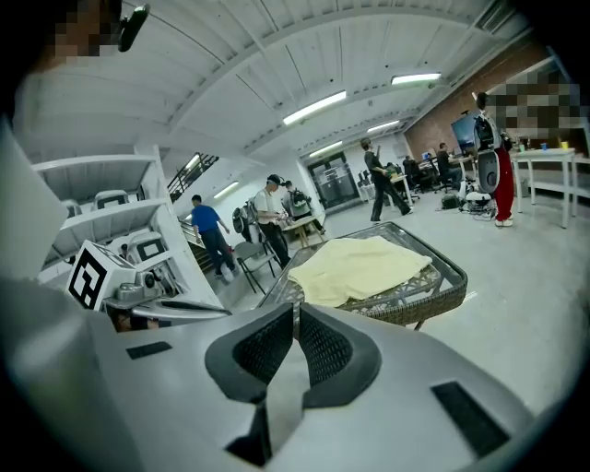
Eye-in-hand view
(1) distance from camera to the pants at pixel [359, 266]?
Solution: 0.44 meters
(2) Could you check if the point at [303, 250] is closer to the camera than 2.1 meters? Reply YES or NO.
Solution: YES
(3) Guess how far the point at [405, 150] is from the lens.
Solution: 4.64 meters
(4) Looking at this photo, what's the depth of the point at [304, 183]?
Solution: 4.26 meters
